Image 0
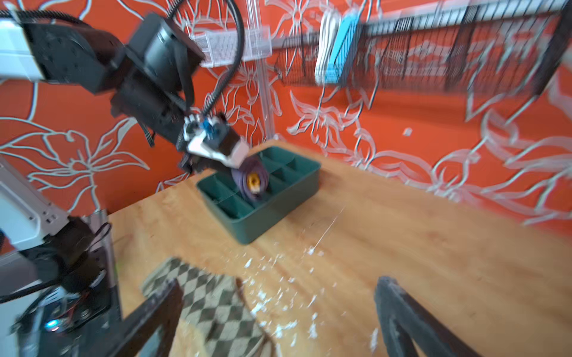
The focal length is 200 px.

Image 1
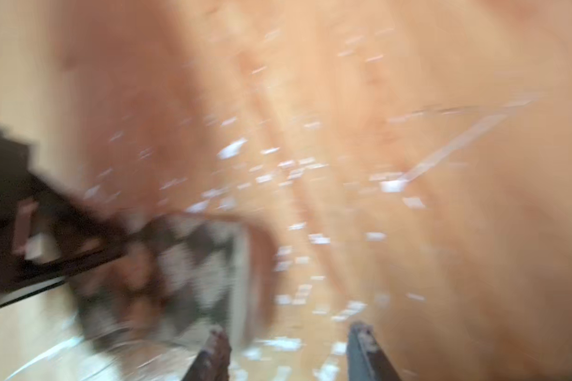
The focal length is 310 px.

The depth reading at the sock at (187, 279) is 0.22 meters.
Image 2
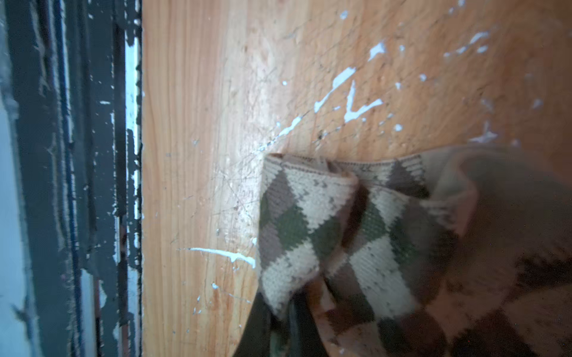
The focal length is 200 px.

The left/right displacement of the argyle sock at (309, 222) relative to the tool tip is 0.01 meters right.
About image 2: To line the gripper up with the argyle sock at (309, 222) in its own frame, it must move 0.04 meters up.
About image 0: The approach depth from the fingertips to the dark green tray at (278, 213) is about 0.35 meters.
